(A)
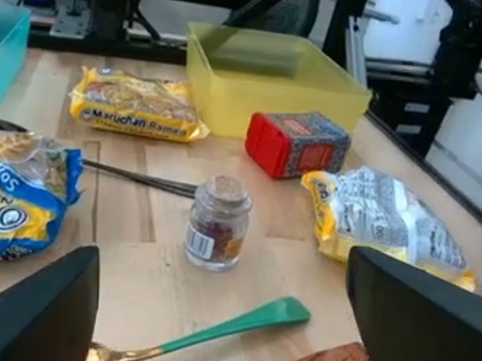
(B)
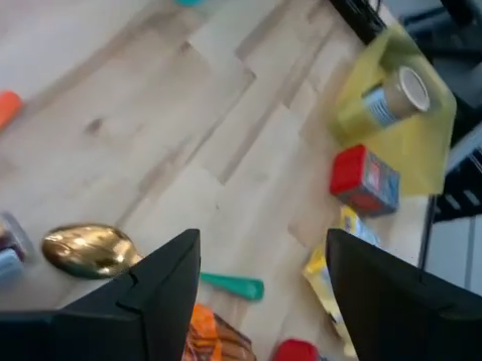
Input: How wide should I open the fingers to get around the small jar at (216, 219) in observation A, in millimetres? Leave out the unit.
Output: 39
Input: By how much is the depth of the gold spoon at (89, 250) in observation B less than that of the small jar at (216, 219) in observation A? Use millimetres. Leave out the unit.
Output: 70
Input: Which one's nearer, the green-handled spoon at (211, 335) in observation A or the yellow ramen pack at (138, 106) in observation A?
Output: green-handled spoon
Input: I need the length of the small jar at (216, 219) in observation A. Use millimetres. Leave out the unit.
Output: 66
